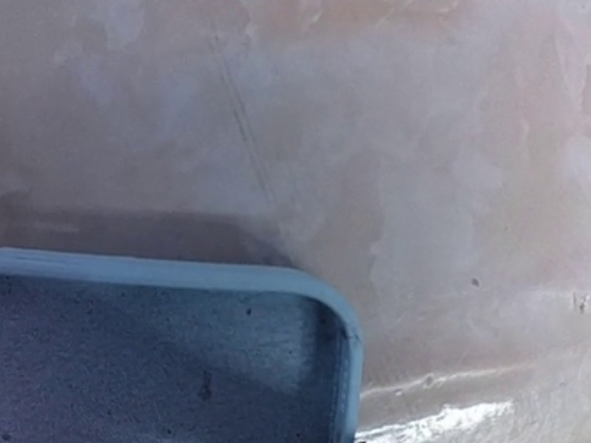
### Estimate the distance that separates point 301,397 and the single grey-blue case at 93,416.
4 centimeters.

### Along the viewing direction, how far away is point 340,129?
10 centimeters.

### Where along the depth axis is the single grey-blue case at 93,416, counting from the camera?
9 centimeters.

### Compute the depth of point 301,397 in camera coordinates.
10 centimeters.

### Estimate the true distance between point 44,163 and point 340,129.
6 centimeters.

